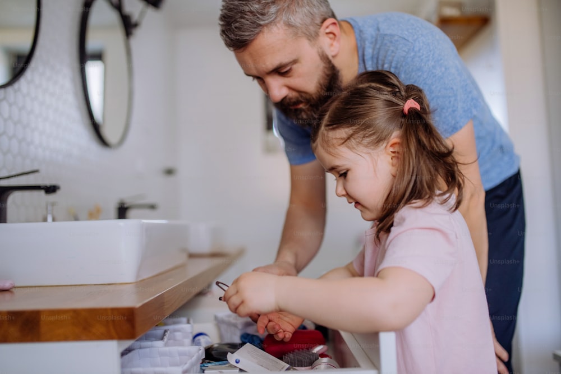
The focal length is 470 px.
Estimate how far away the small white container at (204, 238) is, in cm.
223.2
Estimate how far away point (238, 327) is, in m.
1.136
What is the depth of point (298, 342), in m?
0.984
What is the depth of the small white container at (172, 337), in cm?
97.8
